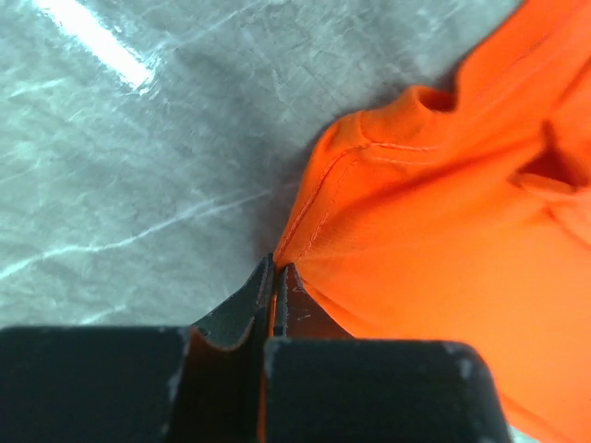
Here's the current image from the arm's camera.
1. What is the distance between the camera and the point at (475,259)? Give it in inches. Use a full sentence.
In this image, the depth of the point at (475,259) is roughly 8.1in.
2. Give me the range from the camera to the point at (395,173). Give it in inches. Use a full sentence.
The depth of the point at (395,173) is 6.4in.
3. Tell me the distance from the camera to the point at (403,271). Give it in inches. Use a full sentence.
The camera is separated from the point at (403,271) by 7.9in.
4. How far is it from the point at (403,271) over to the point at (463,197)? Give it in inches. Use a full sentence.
The direct distance between the point at (403,271) and the point at (463,197) works out to 2.0in.
